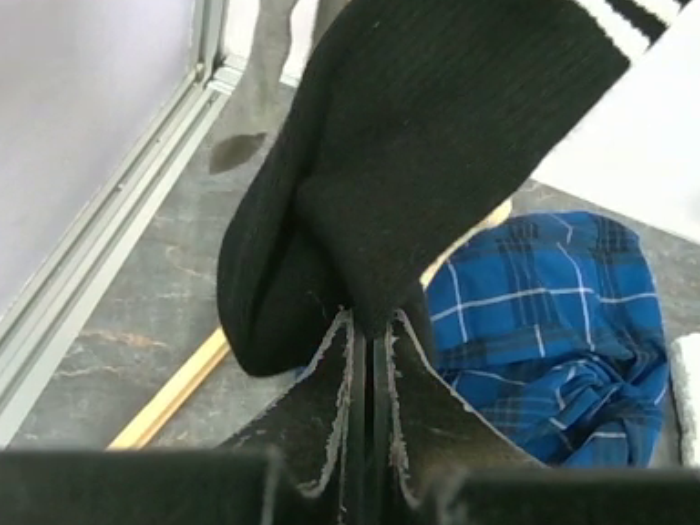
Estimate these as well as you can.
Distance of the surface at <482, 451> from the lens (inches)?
3.1 inches
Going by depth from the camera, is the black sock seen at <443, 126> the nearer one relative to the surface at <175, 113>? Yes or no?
Yes
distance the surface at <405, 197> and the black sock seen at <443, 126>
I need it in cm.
1.4 centimetres
